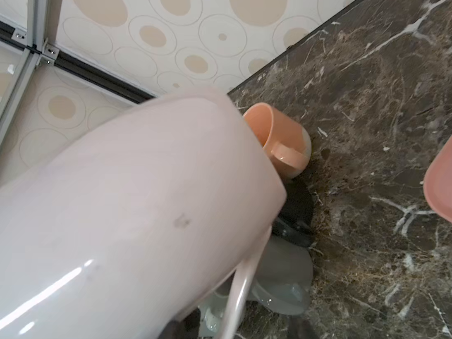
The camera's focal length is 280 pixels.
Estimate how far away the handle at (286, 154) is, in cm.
37.6
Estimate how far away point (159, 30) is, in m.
0.596
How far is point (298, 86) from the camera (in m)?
0.490
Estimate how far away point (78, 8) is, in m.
0.569
